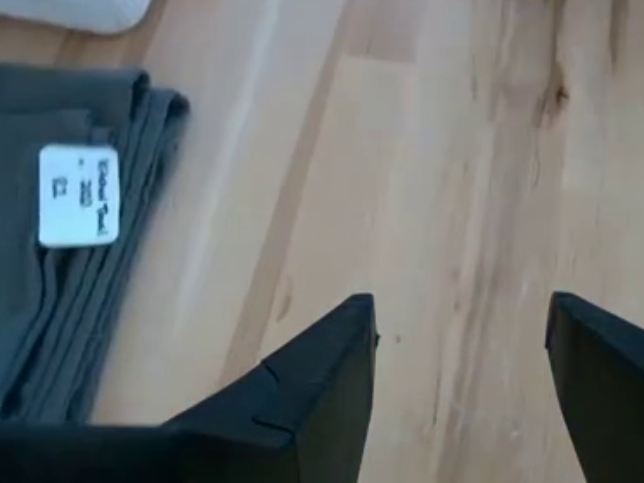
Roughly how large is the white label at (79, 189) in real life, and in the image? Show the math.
True span ≈ 5.1 cm
Endpoints: (79, 146), (79, 246)
Span in the image = 246 − 146 = 100 px
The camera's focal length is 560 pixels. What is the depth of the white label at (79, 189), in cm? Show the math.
Distance from the camera = focal length × true span / span in the image = 560 × 5.1 / 100 = 28.6 cm
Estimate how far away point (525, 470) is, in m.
0.247
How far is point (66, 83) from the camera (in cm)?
29.9
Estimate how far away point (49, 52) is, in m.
0.343
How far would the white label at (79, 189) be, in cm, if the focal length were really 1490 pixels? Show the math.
Distance from the camera = focal length × true span / span in the image = 1490 × 5.1 / 100 = 76.0 cm
